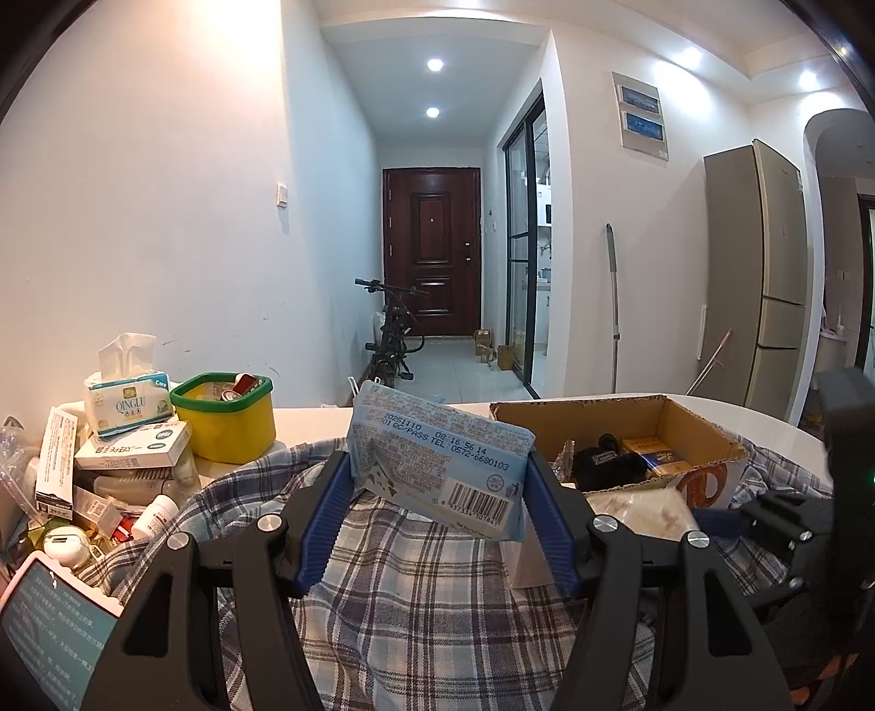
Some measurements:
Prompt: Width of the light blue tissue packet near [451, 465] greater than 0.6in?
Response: Yes

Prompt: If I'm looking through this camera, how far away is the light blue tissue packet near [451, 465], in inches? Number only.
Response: 4.2

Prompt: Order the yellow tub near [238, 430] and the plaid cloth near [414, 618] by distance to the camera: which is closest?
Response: plaid cloth

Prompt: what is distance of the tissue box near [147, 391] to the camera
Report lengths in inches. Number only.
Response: 12.3

